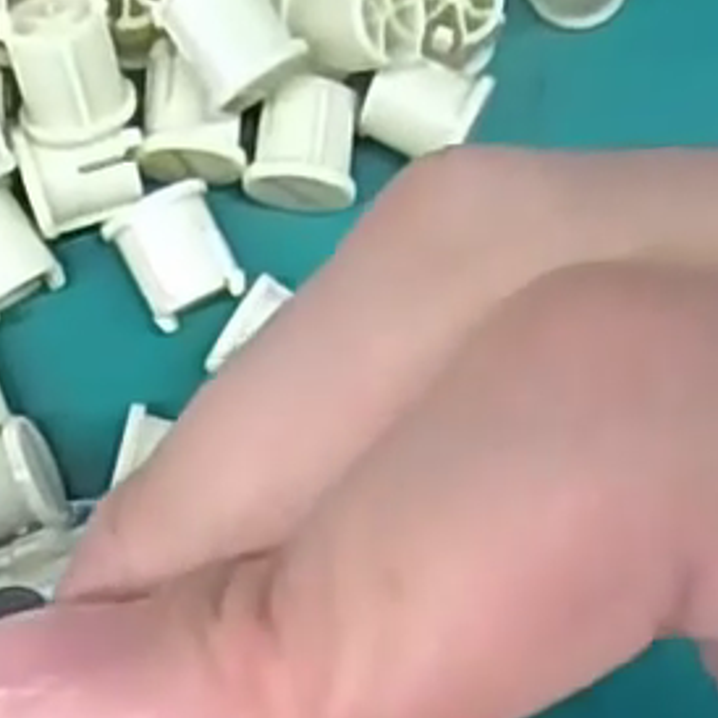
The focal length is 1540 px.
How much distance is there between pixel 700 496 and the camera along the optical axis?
8.0 centimetres

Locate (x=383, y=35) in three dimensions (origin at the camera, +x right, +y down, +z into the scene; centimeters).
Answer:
(0.3, -4.5, 22.0)

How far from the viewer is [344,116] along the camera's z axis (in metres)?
0.23

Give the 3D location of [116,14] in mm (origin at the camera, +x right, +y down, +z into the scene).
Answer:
(-34, -49, 224)

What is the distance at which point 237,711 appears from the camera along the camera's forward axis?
0.278ft

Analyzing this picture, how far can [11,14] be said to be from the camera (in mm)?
214

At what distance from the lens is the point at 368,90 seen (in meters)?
0.23

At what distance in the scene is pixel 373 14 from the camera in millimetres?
218

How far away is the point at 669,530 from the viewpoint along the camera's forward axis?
8.1 centimetres

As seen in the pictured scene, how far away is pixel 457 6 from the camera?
22.8cm

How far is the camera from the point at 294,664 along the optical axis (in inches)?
3.33

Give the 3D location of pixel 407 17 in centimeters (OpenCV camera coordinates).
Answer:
(0.7, -4.8, 22.2)
